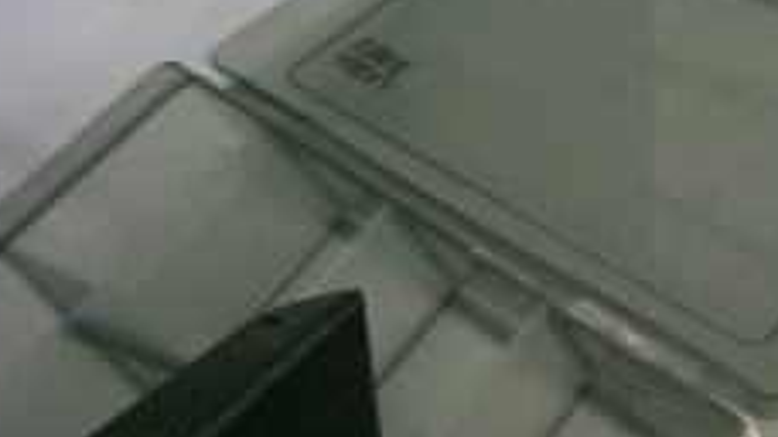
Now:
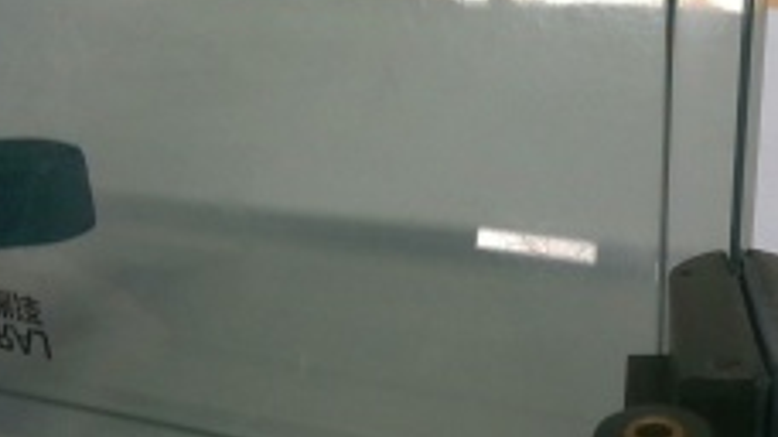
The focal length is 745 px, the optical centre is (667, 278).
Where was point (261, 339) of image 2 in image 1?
[443, 119]
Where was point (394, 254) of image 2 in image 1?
[576, 80]
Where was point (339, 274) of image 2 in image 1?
[524, 85]
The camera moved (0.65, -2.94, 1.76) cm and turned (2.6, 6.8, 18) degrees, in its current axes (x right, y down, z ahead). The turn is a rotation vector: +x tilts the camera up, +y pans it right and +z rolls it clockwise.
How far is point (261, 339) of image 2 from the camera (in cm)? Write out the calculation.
Same point in image 1: (443, 119)
Lens distortion: small
Without the rotation = (443, 119) rotated by (-2.6, -6.8, -18) degrees = (311, 241)
Disparity in y = 241 - 339 = -98 px
Pixels from centre = 241 - 278 = -37 px
Depth = (focal length * move down - pixels from centre * move ahead) / disparity = (745 * (-2.94) - (-37) * 1.76) / (-98) = (-2190.3 - (-65.12)) / (-98) = -2125.18 / (-98) = 21.7 cm
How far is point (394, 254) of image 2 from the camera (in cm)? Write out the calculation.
Same point in image 1: (576, 80)
Lens distortion: small
Without the rotation = (576, 80) rotated by (-2.6, -6.8, -18) degrees = (434, 163)
Disparity in y = 163 - 254 = -91 px
Pixels from centre = 163 - 278 = -115 px
Depth = (focal length * move down - pixels from centre * move ahead) / disparity = (745 * (-2.94) - (-115) * 1.76) / (-91) = (-2190.3 - (-202.4)) / (-91) = -1987.9 / (-91) = 21.8 cm
